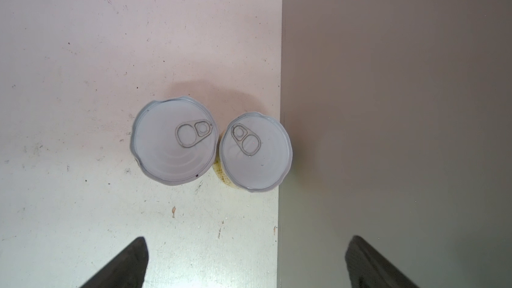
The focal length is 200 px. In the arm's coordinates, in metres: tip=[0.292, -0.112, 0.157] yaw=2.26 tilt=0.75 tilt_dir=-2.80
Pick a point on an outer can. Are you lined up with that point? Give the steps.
Outer can: at (174, 136)
Spot straight below the gripper: (204, 212)
Gap right in the picture ≈ -0.036 m
Gap up in the picture ≈ 0.068 m
Picture right, in the arm's axes = (cos(yaw), sin(yaw)) = (cos(2.26), sin(2.26)) = (-0.636, 0.772)
Picture up, in the arm's axes = (-sin(yaw), cos(yaw)) = (-0.772, -0.636)
Move = gap right × picture right + gap up × picture up = -0.036 × (-0.636, 0.772) + 0.068 × (-0.772, -0.636) = (-0.030, -0.071) m
Target = tip + move = (0.292, -0.112) + (-0.030, -0.071) = (0.262, -0.183) m
Distance to move = √((-0.030)² + (-0.071)²) = 0.077 m
Lined up (within 0.02 m)? 0.077 ≥ 0.02, so no
